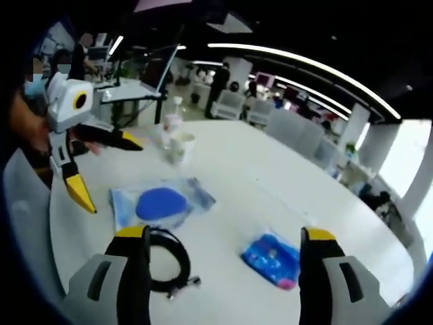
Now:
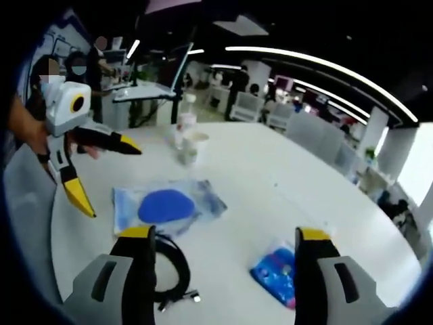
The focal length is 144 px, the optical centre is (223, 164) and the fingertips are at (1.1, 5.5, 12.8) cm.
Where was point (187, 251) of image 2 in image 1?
[185, 242]
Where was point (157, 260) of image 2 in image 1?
[153, 257]
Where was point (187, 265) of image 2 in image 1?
[187, 256]
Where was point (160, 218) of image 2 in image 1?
[156, 214]
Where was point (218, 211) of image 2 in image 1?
[208, 205]
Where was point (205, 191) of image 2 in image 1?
[195, 188]
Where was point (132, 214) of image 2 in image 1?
[130, 211]
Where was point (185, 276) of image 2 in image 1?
[185, 266]
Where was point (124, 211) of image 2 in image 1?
[122, 209]
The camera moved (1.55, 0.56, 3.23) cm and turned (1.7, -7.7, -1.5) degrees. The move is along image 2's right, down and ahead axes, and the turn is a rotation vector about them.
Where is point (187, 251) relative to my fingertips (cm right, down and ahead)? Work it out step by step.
In image 1: (185, 242)
Lens distortion: too large to triangulate
Depth ≈ 19.6 cm
Right of the camera ≈ -5.7 cm
Down from the camera ≈ 13.9 cm
Offset = (right, down, depth) - fingertips = (-5.7, 13.9, 19.6) - (1.1, 5.5, 12.8) = (-6.8, 8.4, 6.8) cm
If I closed now, would that point be between the fingertips? no
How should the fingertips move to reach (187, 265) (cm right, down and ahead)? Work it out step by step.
In image 1: (187, 256)
Lens distortion: noticeable, but triangulation still works here
Without the rotation = (187, 256) rotated by (-1.7, 7.7, 1.5) degrees = (204, 259)
Parallax in x = 204 - 187 = 17 px
Pixels from centre = 204 - 223 = -19 px
Depth = (focal length * move right - pixels from centre * move ahead) / parallax = (144 * 1.55 - (-19) * 3.23) / 17 = (223.2 - (-61.37)) / 17 = 284.57 / 17 = 16.7 cm
Right of the camera ≈ -5.1 cm
Down from the camera ≈ 14.7 cm
Offset = (right, down, depth) - fingertips = (-5.1, 14.7, 16.7) - (1.1, 5.5, 12.8) = (-6.2, 9.2, 3.9) cm
If I closed now, would that point be between the fingertips? no
